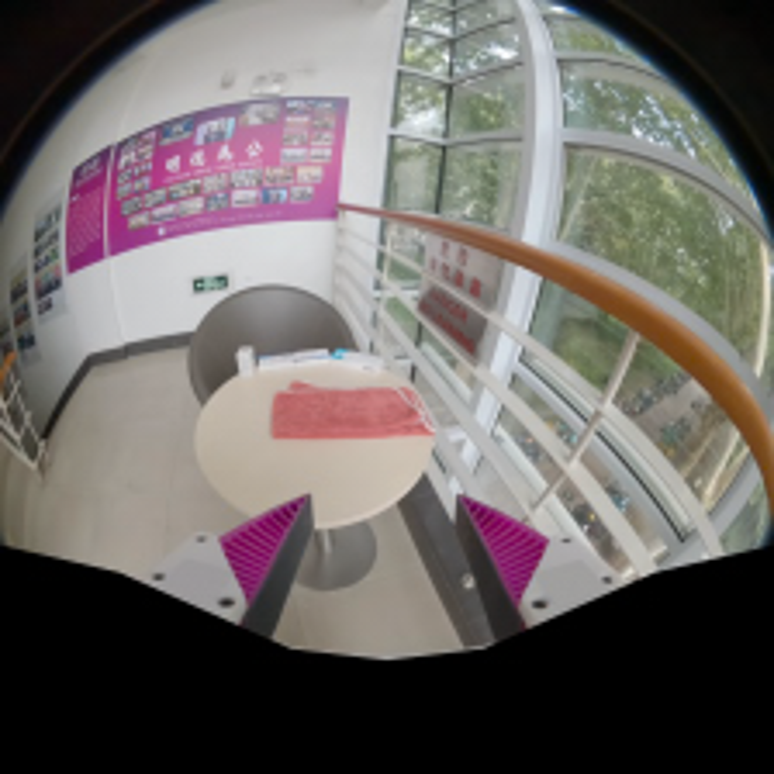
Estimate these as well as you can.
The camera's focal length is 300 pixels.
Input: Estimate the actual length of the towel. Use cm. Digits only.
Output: 36
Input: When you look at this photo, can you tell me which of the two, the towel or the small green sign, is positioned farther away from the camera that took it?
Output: small green sign
